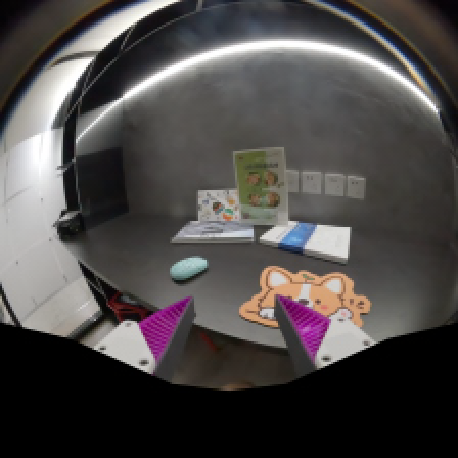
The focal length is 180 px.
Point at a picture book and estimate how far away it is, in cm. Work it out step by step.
Position in the image: (260, 182)
Endpoints: (258, 150), (264, 224)
Apparent size = sqrt((264 - 258)**2 + (224 - 150)**2) = 74 px
Real size ~ 30.3 cm
Depth = focal length * real size / apparent size = 180 * 30.3 / 74 = 73.7 cm
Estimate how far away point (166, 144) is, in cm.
89.5
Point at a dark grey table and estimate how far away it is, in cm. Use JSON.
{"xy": [225, 256], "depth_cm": 53.7}
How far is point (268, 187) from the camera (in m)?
0.687
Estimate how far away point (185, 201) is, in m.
0.968
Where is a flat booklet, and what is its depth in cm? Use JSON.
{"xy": [215, 207], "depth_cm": 84.5}
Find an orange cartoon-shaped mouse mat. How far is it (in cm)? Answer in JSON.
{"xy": [307, 299], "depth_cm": 32.5}
